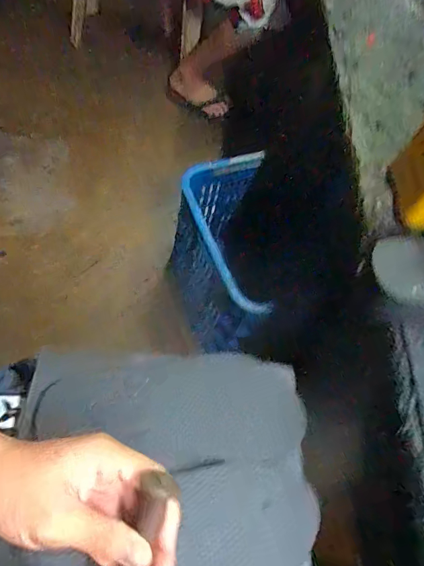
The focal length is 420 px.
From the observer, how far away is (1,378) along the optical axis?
443 millimetres

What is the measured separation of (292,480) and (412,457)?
11.2cm

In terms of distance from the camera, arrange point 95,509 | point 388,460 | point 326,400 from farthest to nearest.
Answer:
point 326,400, point 388,460, point 95,509

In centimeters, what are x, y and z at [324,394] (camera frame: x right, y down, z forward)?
(11.8, 11.6, 44.6)

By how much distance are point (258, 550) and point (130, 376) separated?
186 millimetres

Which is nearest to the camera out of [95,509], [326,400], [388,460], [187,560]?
[95,509]

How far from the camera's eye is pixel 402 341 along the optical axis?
0.43m

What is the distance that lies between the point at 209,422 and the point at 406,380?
0.652ft

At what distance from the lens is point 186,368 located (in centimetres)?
41.7

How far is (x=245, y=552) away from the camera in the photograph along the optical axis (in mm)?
363

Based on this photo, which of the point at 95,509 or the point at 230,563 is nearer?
the point at 95,509

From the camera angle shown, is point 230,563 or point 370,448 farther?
point 370,448

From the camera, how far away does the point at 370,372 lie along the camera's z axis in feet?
1.44

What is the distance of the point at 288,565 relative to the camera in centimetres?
36.2

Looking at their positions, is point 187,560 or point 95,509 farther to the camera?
point 187,560

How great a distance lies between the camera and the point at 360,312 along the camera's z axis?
44.6cm

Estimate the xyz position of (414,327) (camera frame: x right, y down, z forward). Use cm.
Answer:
(20.4, 4.4, 42.9)

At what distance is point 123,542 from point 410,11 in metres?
0.91

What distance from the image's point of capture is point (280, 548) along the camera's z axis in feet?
1.21

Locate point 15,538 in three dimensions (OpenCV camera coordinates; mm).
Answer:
(-120, 156, 260)

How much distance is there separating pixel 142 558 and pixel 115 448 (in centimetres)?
6.7

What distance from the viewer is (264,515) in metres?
0.38

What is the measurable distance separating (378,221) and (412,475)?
0.28 m
